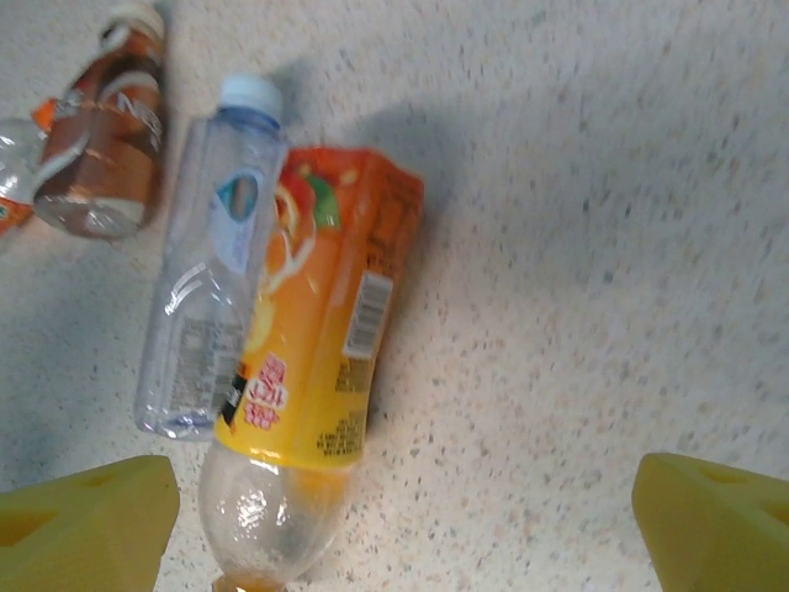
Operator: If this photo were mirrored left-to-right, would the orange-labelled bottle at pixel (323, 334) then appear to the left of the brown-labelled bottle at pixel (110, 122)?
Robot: yes
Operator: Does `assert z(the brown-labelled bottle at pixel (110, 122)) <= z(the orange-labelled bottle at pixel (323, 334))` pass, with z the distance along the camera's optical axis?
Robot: no
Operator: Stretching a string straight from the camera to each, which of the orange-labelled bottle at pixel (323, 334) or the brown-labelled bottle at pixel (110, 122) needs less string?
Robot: the orange-labelled bottle
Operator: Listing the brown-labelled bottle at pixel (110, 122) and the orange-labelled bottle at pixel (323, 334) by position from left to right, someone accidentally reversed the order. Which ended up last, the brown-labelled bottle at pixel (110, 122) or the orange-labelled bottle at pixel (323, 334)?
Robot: the brown-labelled bottle
